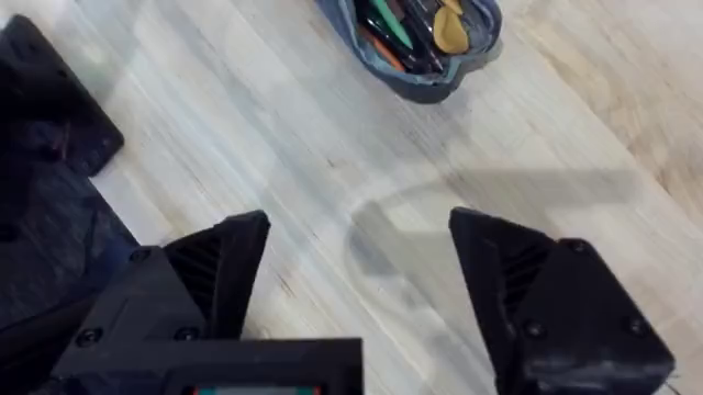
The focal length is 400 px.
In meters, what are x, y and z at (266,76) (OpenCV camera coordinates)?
(-0.093, -0.119, 0.414)

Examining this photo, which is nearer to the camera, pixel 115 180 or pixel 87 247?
pixel 115 180

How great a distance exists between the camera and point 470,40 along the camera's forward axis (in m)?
0.349

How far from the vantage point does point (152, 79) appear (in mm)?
444

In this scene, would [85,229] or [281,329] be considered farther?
[85,229]

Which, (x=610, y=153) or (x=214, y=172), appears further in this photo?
(x=214, y=172)

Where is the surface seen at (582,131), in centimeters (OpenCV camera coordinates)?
(19.9, -5.3, 35.2)

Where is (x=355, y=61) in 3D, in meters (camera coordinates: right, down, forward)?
(-0.001, -0.127, 0.392)

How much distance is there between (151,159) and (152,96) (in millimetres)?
71

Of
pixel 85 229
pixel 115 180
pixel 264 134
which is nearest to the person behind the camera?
pixel 264 134

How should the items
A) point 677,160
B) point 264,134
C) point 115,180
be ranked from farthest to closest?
point 115,180, point 264,134, point 677,160

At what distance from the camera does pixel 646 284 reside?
1.154 feet

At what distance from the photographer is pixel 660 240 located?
0.346 m

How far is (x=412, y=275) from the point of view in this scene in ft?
1.305

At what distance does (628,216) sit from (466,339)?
0.184m

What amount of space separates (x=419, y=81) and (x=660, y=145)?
215 mm

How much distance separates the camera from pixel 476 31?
34.2cm

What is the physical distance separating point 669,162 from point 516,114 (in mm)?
131

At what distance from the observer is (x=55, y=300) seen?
63.46 inches

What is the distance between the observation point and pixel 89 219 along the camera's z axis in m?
1.535

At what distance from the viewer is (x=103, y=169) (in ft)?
1.532

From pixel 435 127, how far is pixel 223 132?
22.3 cm

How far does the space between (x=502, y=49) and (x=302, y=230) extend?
0.851ft
